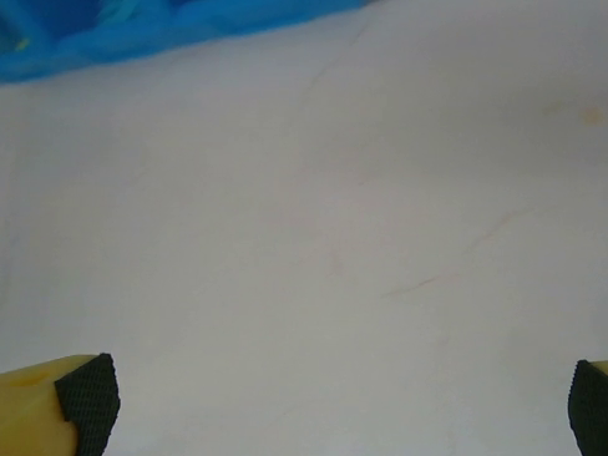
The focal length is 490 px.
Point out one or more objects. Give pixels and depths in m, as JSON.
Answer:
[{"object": "bin", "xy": [128, 26], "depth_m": 0.387}]

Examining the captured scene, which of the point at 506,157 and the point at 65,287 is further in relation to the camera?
the point at 65,287

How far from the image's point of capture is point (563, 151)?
248 mm

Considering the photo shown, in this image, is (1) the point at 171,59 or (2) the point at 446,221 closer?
(2) the point at 446,221

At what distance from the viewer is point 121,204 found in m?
0.440

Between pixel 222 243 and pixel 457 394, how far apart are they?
0.195 m

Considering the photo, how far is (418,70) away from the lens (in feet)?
0.995

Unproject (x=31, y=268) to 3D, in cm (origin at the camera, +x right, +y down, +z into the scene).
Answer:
(-26.7, 3.9, 49.8)

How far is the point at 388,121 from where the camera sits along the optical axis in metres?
0.309

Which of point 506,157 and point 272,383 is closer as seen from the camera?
point 506,157

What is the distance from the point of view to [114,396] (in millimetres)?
99

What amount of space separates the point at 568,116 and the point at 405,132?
3.68 inches

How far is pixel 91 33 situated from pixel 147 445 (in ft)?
1.088

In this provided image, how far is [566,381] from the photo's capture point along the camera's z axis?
232mm

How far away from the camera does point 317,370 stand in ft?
1.011

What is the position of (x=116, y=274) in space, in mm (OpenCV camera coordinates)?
(-158, 39, 427)

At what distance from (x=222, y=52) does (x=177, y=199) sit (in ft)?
0.416

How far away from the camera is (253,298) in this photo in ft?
1.129
